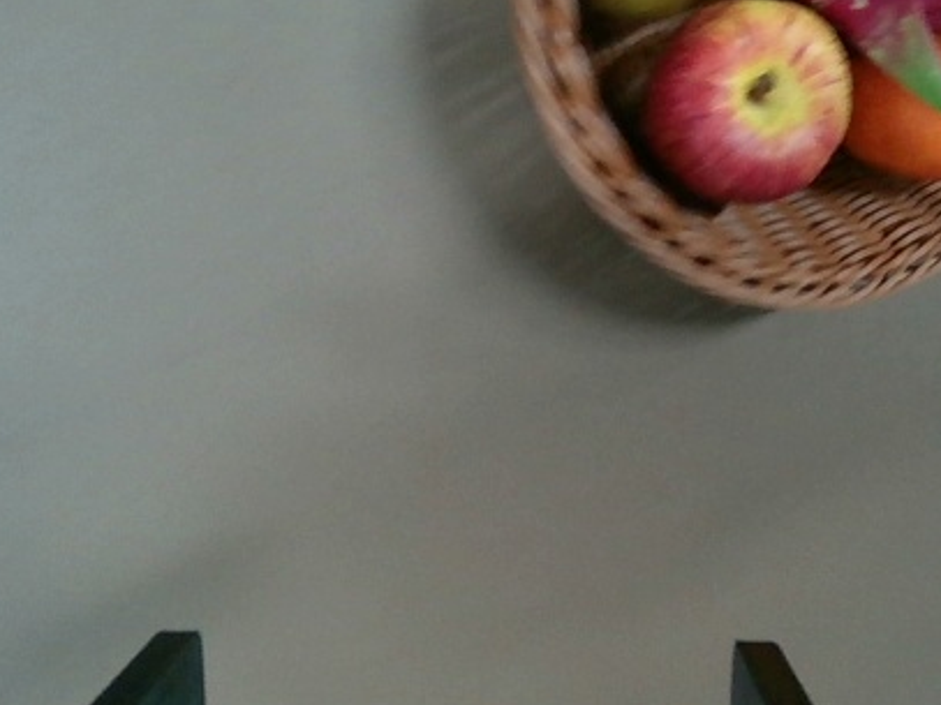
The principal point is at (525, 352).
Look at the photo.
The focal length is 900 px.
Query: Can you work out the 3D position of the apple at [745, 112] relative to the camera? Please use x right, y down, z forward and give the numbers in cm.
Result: 7.5, -8.2, 30.6
